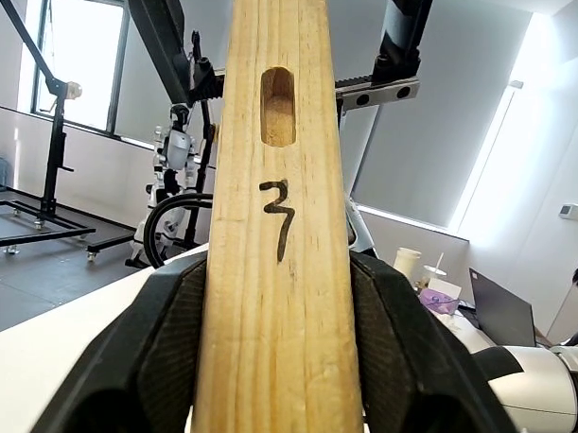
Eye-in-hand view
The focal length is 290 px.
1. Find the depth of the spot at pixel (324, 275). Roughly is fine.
8 centimetres
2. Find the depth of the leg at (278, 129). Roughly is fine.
10 centimetres
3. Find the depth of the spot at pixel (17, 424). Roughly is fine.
32 centimetres
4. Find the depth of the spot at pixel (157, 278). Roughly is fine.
7 centimetres
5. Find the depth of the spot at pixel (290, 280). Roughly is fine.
8 centimetres
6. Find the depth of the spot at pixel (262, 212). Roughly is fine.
9 centimetres
